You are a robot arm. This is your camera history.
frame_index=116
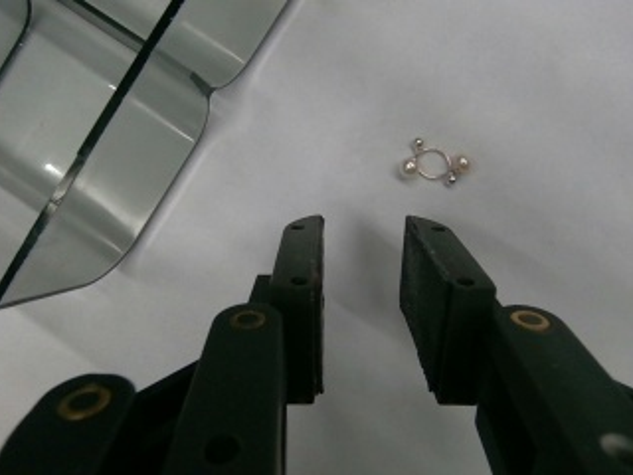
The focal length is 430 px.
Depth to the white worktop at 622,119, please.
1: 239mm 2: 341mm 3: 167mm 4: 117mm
4: 117mm
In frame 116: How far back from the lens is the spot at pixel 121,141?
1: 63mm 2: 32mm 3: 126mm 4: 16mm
3: 126mm
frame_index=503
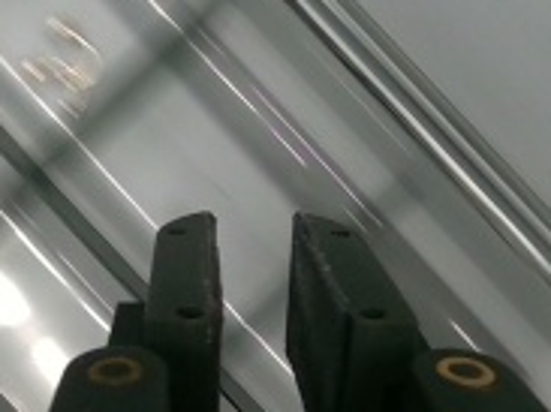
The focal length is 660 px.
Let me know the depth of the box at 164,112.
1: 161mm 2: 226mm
1: 161mm
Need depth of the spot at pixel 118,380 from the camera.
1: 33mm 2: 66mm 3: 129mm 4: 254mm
2: 66mm
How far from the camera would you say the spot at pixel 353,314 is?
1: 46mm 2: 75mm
2: 75mm
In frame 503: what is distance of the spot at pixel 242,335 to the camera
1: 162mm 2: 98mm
1: 162mm
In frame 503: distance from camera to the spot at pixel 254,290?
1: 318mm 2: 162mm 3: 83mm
2: 162mm
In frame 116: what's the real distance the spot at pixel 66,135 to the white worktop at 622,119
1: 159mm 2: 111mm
1: 159mm
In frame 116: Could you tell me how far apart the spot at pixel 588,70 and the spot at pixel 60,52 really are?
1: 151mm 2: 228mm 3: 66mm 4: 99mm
1: 151mm
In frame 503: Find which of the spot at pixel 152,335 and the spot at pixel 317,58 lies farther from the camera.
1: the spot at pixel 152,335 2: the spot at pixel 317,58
2: the spot at pixel 317,58
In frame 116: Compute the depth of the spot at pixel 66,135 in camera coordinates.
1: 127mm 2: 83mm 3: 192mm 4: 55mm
1: 127mm
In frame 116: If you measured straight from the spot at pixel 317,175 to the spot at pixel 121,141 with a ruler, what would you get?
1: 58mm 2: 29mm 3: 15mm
1: 58mm
